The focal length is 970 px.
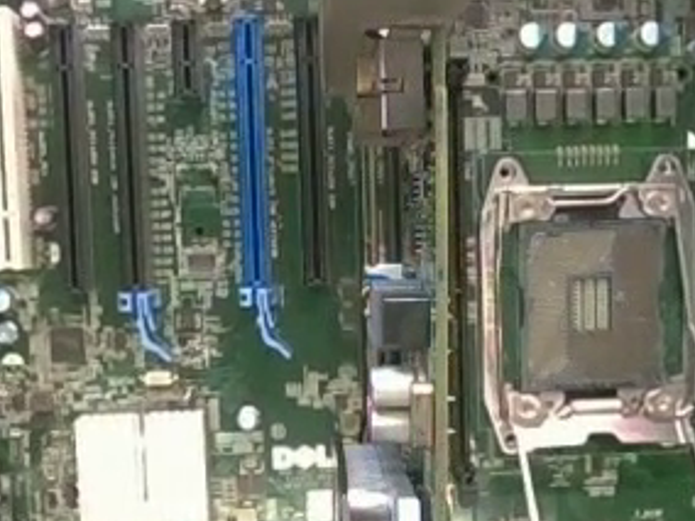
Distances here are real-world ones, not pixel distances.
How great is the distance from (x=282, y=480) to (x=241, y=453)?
18 mm

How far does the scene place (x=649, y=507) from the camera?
346mm

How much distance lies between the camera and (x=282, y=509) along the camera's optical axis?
0.340m

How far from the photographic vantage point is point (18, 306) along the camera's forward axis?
334mm

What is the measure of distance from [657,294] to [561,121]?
0.230ft

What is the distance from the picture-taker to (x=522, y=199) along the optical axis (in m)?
0.337

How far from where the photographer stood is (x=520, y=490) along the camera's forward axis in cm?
34.3

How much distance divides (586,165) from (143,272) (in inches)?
6.26

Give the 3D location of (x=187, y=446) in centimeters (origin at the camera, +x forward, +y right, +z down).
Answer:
(33.3, -5.6, 6.5)

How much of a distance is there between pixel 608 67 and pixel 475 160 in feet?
0.185

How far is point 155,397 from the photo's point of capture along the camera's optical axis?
33.7cm

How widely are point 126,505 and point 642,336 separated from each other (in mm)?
192

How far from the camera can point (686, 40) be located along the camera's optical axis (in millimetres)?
342

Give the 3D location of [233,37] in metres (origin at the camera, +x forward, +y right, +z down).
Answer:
(0.332, -0.039, -0.075)

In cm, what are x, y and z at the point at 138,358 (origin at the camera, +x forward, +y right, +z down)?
(33.6, -7.3, 3.4)

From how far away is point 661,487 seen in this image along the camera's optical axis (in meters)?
0.346

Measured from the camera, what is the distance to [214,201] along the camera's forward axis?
1.105 feet
